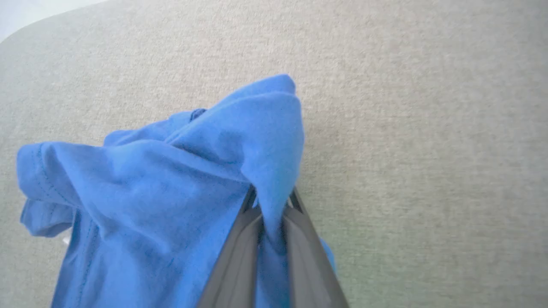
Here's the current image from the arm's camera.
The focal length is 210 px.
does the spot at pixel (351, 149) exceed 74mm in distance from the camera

yes

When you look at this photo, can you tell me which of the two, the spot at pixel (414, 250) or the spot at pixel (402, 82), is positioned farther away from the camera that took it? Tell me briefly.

the spot at pixel (402, 82)

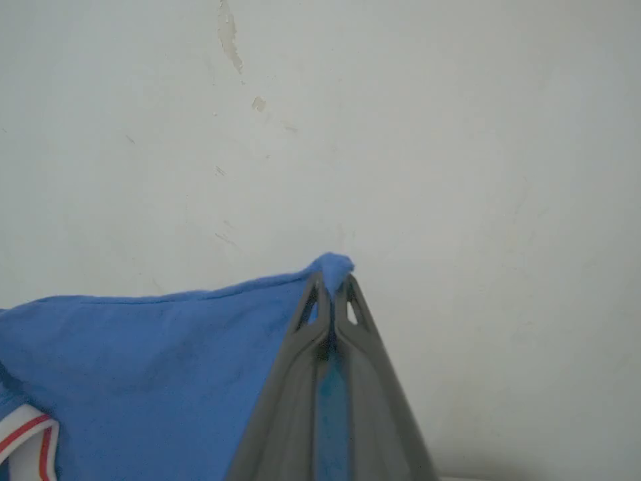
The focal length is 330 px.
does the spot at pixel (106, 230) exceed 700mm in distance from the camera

no

